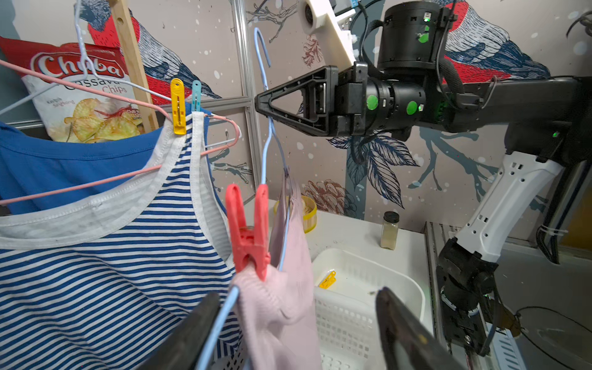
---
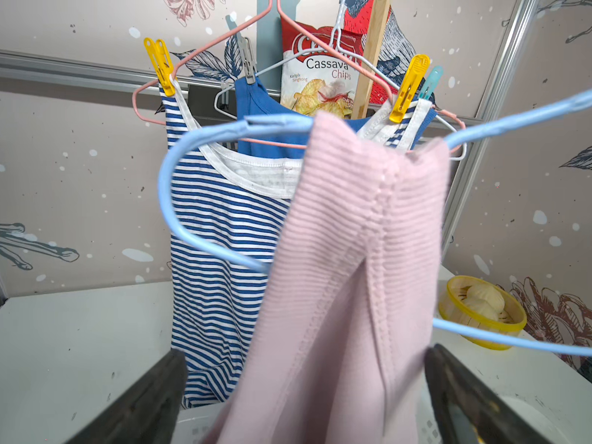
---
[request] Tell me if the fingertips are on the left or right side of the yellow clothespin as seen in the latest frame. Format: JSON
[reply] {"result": "left"}
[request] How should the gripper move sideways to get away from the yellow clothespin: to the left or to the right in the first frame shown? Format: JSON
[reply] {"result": "right"}
